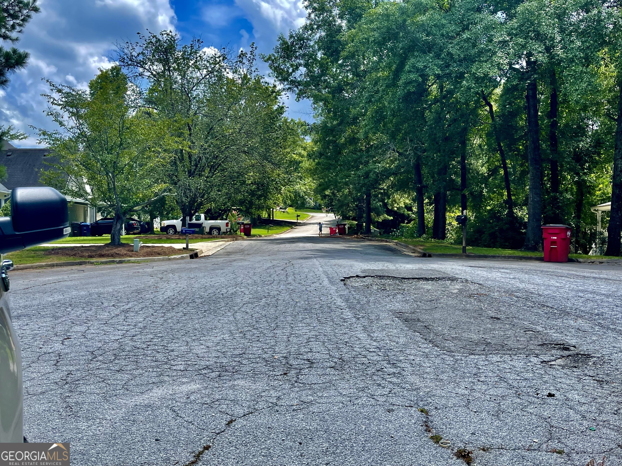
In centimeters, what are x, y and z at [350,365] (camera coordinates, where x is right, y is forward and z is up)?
(37, 494, -124)

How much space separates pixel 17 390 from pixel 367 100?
28.0m

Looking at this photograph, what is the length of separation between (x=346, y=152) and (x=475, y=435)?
37900 mm

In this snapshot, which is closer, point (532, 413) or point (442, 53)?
point (532, 413)

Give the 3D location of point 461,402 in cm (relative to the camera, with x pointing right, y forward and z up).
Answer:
(113, 396, -128)

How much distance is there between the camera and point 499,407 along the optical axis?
3.88 m

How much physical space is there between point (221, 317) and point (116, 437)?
12.3 feet

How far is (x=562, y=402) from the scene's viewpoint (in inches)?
156

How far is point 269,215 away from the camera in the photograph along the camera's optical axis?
79500 mm

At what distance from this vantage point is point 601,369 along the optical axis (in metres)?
4.80

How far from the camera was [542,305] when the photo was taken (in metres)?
7.95

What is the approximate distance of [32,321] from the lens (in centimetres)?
679

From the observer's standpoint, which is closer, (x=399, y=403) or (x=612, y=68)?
(x=399, y=403)

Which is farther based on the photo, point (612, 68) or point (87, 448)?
point (612, 68)

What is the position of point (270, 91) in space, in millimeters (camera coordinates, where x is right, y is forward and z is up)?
(-3019, 39656, 10670)

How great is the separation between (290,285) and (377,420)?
6.55 meters

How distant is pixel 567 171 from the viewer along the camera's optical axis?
2745cm

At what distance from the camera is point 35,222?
5.82 feet

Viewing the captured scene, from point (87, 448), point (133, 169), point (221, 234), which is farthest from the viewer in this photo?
point (221, 234)

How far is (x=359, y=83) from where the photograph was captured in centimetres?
3775

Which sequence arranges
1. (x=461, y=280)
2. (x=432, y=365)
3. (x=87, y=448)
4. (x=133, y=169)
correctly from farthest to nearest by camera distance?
1. (x=133, y=169)
2. (x=461, y=280)
3. (x=432, y=365)
4. (x=87, y=448)

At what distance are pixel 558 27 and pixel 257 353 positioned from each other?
19785mm

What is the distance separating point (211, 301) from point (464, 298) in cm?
406
